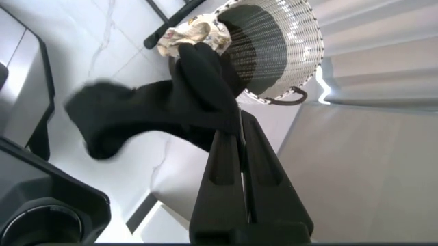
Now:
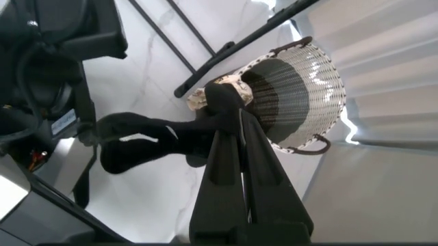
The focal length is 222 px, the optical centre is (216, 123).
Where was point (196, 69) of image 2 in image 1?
[167, 17]
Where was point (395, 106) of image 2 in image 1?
[368, 66]
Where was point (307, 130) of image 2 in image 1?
[284, 84]
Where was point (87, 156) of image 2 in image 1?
[41, 105]
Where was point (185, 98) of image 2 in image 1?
[156, 46]
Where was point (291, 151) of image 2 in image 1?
[268, 101]
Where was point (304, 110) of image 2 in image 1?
[281, 65]
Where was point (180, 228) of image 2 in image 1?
[155, 185]
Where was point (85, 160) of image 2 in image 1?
[39, 109]
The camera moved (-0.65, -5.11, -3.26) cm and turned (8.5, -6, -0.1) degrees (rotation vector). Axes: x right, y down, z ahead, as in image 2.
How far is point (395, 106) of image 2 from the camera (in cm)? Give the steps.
Same point in image 1: (368, 66)
Lens distortion: small
Without the rotation = (368, 66) rotated by (-8.5, 6, 0.1) degrees = (400, 97)
Disparity in y = 97 - 106 = -9 px, too small to triangulate
Depth by eye ≈ 123.5 cm
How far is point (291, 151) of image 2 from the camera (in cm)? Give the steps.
Same point in image 1: (268, 101)
Lens distortion: small
Without the rotation = (268, 101) rotated by (-8.5, 6, 0.1) degrees = (293, 134)
Disparity in y = 134 - 151 = -17 px
Pixels from centre = 134 - 123 = 11 px
Depth = (focal length * move down - pixels from centre * move ahead) / disparity = (222 * (-5.11) - 11 * (-3.26)) / (-17) = (-1134.42 - (-35.86)) / (-17) = -1098.56 / (-17) = 64.6 cm
